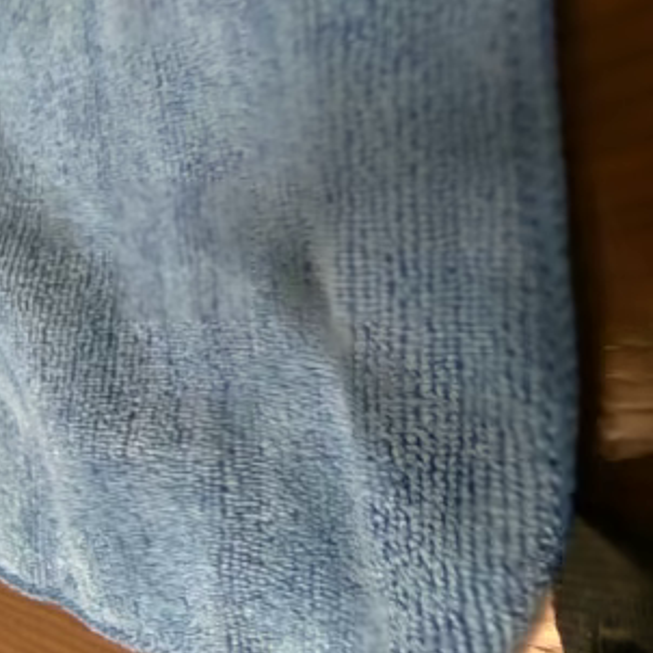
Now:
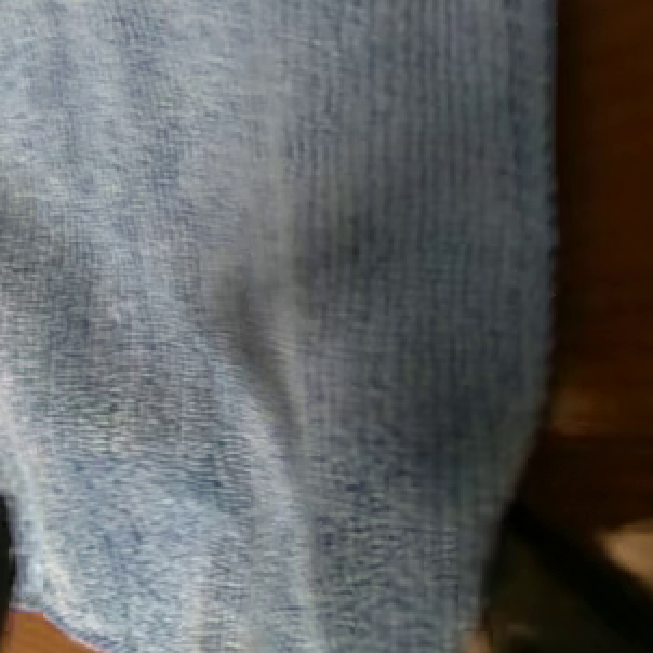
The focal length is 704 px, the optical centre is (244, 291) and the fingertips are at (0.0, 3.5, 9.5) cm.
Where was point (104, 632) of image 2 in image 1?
[120, 626]
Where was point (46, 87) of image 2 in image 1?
[81, 119]
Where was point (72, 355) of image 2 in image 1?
[96, 366]
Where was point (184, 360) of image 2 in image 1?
[202, 374]
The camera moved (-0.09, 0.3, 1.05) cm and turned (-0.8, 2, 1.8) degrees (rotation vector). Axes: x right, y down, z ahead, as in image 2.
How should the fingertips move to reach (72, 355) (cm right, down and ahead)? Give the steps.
In image 1: (96, 366)
Lens distortion: small
Corrected for the turn = (96, 366) rotated by (0.8, -2, -1.8) degrees = (73, 362)
Disparity in y = 362 - 355 = 7 px, too small to triangulate
Estimated depth ≈ 13.7 cm
Right of the camera = (x - centre x) · depth / focal length = (72 - 244) · 13.7 / 704 = -3.3 cm
Down from the camera = (y - centre y) · depth / focal length = (355 - 291) · 13.7 / 704 = 1.2 cm
Offset = (right, down, depth) - fingertips = (-3.3, 1.2, 13.7) - (0.0, 3.5, 9.5) = (-3.3, -2.3, 4.2) cm
Between the fingers? no
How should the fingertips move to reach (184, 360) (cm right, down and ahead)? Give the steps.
In image 1: (202, 374)
Lens distortion: small
Corrected for the turn = (202, 374) rotated by (0.8, -2, -1.8) degrees = (180, 366)
Disparity in y = 366 - 360 = 6 px, too small to triangulate
Estimated depth ≈ 12.1 cm
Right of the camera = (x - centre x) · depth / focal length = (184 - 244) · 12.1 / 704 = -1.0 cm
Down from the camera = (y - centre y) · depth / focal length = (360 - 291) · 12.1 / 704 = 1.2 cm
Offset = (right, down, depth) - fingertips = (-1.0, 1.2, 12.1) - (0.0, 3.5, 9.5) = (-1.0, -2.3, 2.6) cm
Between the fingers? no
